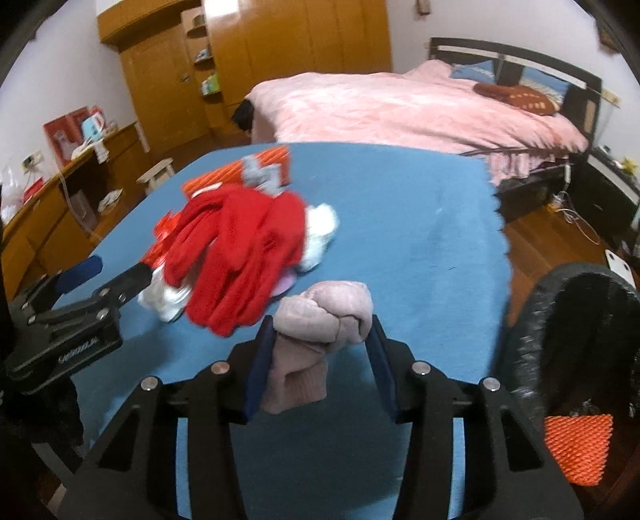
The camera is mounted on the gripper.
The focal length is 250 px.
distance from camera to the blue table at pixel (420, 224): 230 millimeters
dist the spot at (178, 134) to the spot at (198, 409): 3798 millimeters
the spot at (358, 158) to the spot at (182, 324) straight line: 328 millimeters
